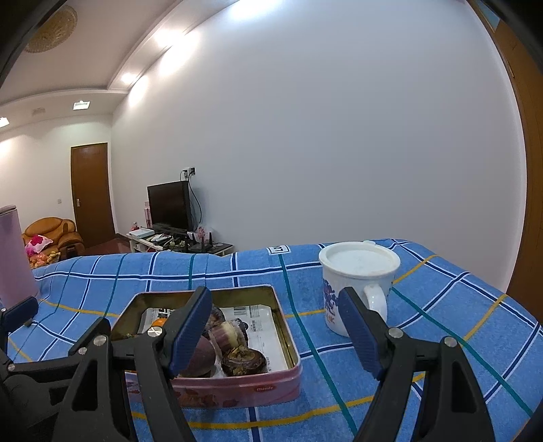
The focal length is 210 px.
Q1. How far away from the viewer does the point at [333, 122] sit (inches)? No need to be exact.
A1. Roughly 41 inches.

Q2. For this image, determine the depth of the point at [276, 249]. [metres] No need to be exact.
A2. 0.36 metres.

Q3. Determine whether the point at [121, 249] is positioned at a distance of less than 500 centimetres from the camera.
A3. yes

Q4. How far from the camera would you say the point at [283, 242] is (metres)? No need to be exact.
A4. About 1.41 metres from the camera.

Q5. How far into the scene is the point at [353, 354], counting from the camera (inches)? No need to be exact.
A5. About 8 inches.

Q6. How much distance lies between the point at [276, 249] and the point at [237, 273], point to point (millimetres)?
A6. My estimate is 82 millimetres.

